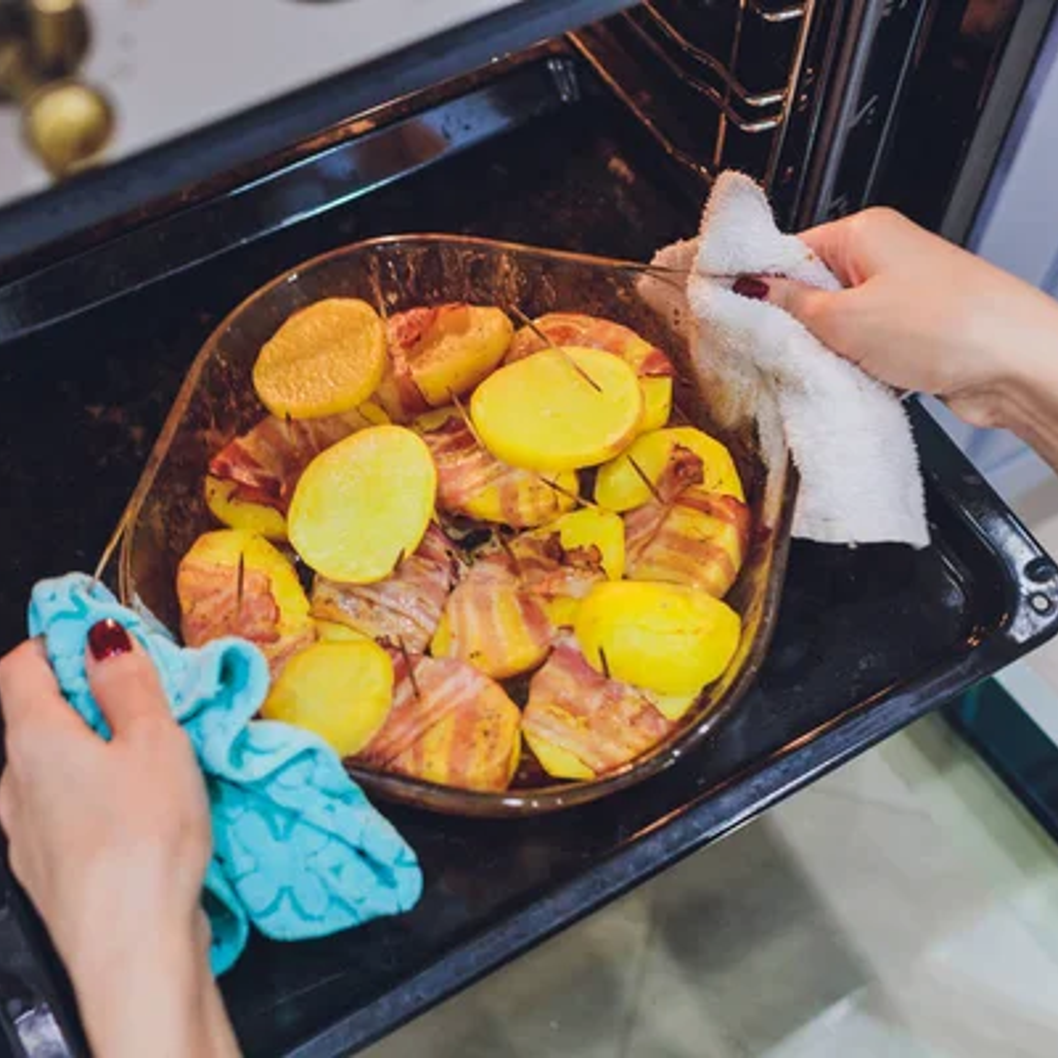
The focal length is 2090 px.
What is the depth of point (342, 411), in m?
0.90
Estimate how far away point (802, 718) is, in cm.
85.5
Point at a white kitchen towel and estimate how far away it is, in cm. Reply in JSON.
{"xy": [792, 376], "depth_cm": 84.6}
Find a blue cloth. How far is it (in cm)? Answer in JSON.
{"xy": [252, 781], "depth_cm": 77.2}
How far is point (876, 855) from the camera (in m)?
1.16
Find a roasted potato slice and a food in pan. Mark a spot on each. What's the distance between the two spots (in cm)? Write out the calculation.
Roasted potato slice: at (559, 411), depth ≈ 87.6 cm
Food in pan: at (474, 543), depth ≈ 90.2 cm
Difference across the image ≈ 6.6 cm
Depth difference = 90.2 − 87.6 = 2.6 cm
Distance = √(difference across the image² + depth difference²) = √(6.6² + 2.6²) = 7.1 cm
